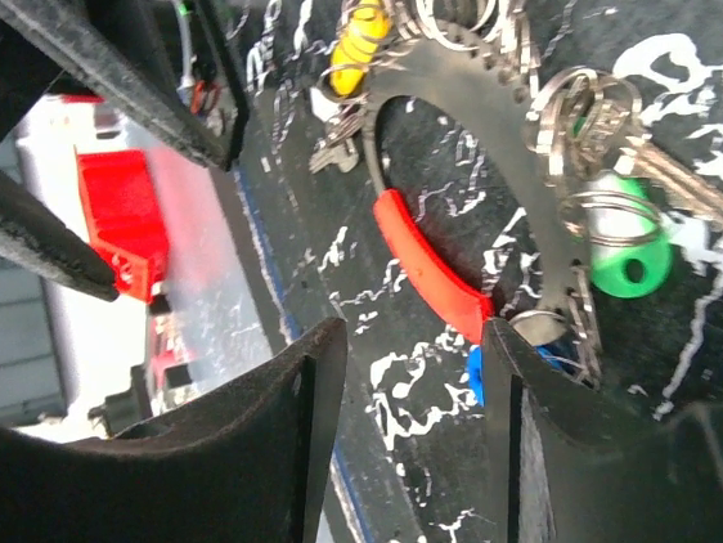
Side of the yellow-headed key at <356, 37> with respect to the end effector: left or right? left
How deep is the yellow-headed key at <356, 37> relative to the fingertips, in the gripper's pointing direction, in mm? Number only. 126
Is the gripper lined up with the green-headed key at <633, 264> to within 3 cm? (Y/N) N.
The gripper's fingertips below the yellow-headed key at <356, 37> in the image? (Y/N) Y.
